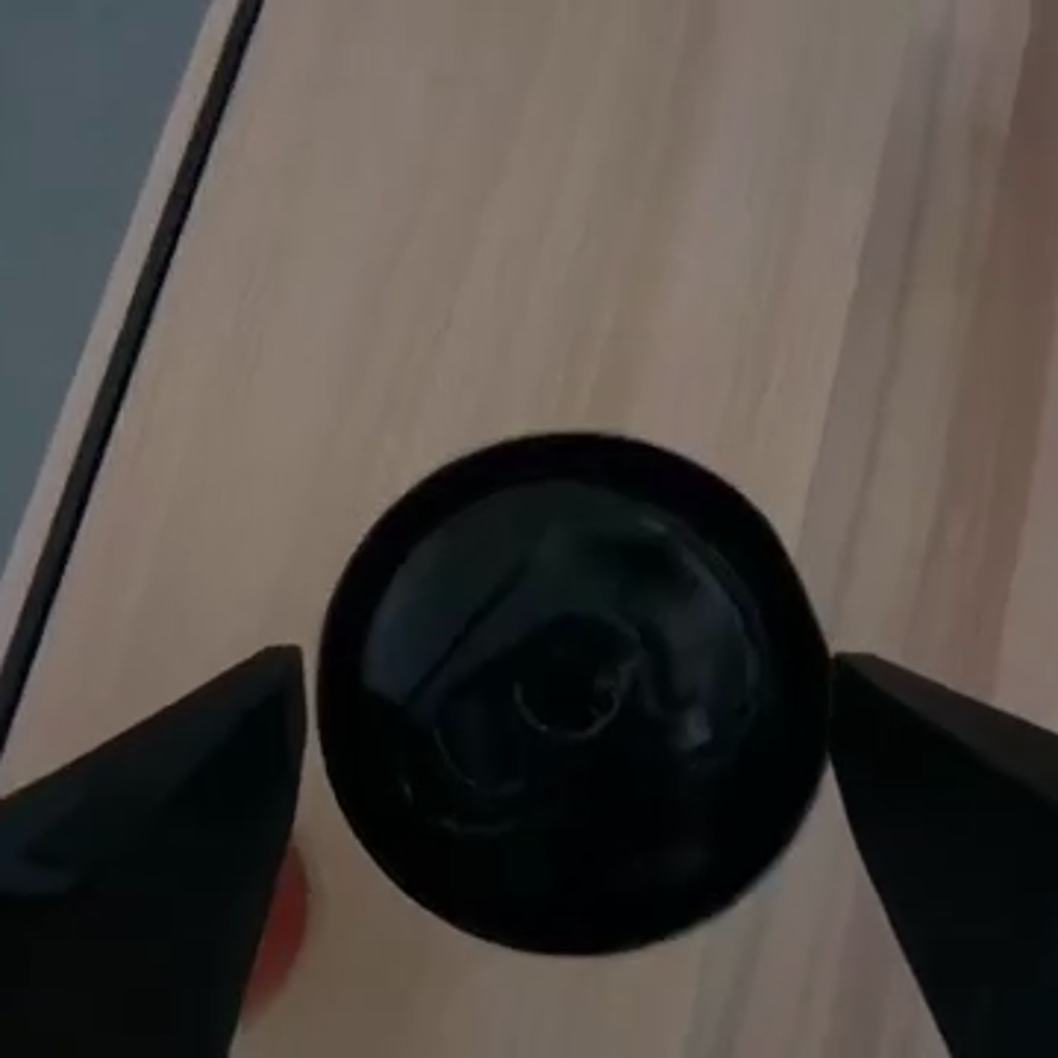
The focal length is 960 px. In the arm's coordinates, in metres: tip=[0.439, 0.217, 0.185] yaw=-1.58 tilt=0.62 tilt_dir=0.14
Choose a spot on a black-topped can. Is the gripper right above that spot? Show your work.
Black-topped can: pixel (571, 709)
Spot straight below the gripper: (593, 703)
Error right in the picture ≈ -0.003 m
Error up in the picture ≈ -0.002 m
Picture right, in the arm's axes = (cos(yaw), sin(yaw)) = (cos(-1.58), sin(-1.58)) = (-0.009, -1.000)
Picture up, in the arm's axes = (-sin(yaw), cos(yaw)) = (1.000, -0.009)
Move = error right × picture right + error up × picture up = -0.003 × (-0.009, -1.000) + (-0.002) × (1.000, -0.009) = (-0.002, 0.003) m
New position = tip + move = (0.439, 0.217) + (-0.002, 0.003) = (0.437, 0.220) m
Distance to move = √((-0.002)² + 0.003²) = 0.004 m
Lined up (within 0.02 m)? 0.004 < 0.02, so yes
